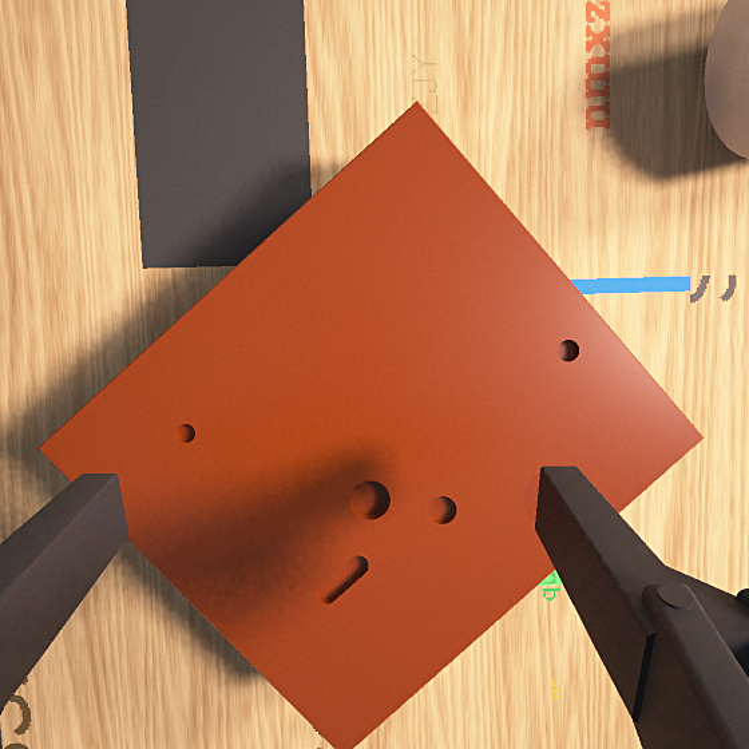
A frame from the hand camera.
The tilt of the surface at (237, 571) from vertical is 90 deg.
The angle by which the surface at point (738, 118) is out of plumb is 0 deg.
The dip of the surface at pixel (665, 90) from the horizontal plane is 0 deg.
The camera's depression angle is 85 deg.
